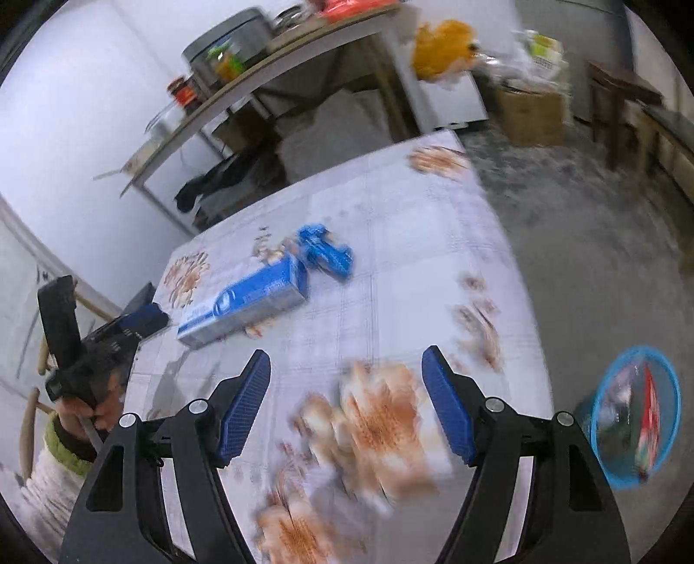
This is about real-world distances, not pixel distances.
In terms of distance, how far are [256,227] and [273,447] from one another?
1.195ft

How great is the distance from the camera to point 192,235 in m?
1.11

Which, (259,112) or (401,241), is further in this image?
(259,112)

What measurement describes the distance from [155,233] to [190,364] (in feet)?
4.62

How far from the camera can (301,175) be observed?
1113mm

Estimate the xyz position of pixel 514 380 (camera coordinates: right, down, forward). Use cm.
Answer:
(12.7, 6.9, 16.1)

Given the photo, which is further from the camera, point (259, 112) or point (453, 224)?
point (259, 112)

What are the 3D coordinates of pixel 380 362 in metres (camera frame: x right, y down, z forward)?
(0.030, 0.061, 0.213)

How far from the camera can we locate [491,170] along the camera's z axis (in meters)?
0.95

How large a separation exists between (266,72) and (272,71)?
0.01m

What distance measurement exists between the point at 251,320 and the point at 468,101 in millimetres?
1470

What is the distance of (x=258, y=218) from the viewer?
46.7 centimetres

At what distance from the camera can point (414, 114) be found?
3.812 ft

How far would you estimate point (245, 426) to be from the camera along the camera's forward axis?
80 millimetres

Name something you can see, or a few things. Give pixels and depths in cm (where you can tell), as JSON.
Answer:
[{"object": "round blue plastic mesh basket", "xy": [671, 390]}, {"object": "tabletop", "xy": [416, 268], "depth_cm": 24.7}, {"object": "grey concrete floor", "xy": [607, 243]}, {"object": "brown cardboard carton", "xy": [531, 113], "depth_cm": 77.4}, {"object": "red printed package", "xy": [651, 415]}]

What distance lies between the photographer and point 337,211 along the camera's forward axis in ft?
1.19

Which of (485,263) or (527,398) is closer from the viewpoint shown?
(527,398)

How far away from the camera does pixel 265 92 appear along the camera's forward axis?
4.261 ft
